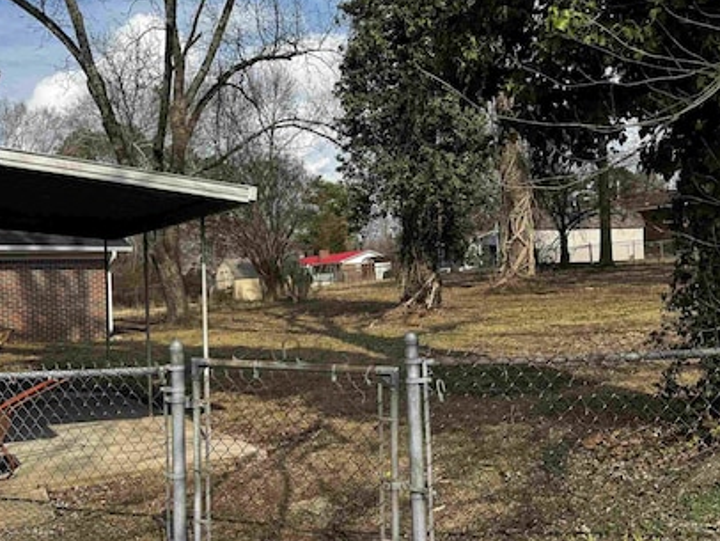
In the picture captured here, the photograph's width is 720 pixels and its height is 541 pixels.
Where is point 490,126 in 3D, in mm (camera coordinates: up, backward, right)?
(3553, -18612, 3227)

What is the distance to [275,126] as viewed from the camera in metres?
20.9

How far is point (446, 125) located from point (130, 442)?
13.2 meters

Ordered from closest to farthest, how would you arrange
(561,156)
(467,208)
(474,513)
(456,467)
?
1. (474,513)
2. (456,467)
3. (561,156)
4. (467,208)

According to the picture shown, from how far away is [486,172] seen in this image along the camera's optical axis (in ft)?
63.8

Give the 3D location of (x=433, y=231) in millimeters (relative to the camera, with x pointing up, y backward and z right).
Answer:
(1020, -19689, 1935)

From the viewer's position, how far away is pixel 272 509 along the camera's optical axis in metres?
5.11

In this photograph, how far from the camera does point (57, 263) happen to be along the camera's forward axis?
2045 centimetres

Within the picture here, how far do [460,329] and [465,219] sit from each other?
5.24 m

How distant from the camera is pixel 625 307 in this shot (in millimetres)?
17388

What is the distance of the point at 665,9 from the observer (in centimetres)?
487

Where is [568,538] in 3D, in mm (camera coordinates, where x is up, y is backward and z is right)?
(-1532, -4244, 1191)

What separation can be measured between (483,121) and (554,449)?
13.5m

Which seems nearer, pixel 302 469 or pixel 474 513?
pixel 474 513

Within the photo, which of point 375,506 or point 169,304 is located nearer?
point 375,506

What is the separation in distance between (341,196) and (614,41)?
53.9ft

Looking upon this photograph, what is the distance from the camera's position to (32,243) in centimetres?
1922

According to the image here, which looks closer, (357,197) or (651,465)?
(651,465)

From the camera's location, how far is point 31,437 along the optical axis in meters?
7.74

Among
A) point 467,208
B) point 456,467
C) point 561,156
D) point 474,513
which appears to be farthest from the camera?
point 467,208

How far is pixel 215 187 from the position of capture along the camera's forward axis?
7.03m

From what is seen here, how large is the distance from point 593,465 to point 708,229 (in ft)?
6.25

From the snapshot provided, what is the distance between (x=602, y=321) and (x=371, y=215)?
7.49 meters
